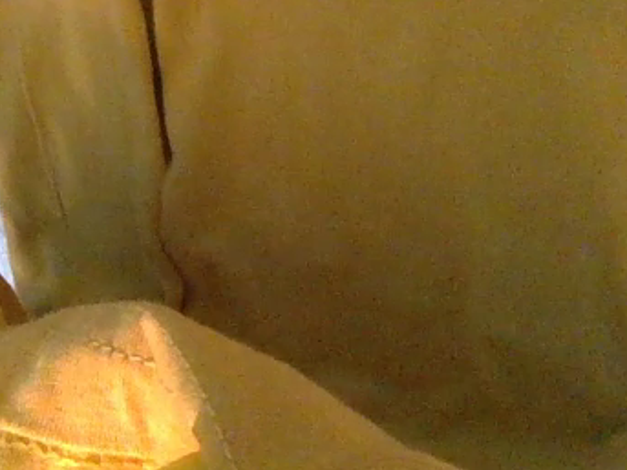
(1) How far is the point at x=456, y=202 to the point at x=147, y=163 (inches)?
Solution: Roughly 3.8 in in a straight line.
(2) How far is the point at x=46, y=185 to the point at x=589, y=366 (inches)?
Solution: Roughly 7.1 in in a straight line.
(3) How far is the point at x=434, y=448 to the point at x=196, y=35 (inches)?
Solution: Roughly 4.9 in in a straight line.
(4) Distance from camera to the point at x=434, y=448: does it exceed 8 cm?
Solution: Yes.
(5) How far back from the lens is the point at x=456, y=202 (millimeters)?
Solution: Roughly 168 mm.
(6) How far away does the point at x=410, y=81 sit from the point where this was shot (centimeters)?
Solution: That's 16.5 cm.
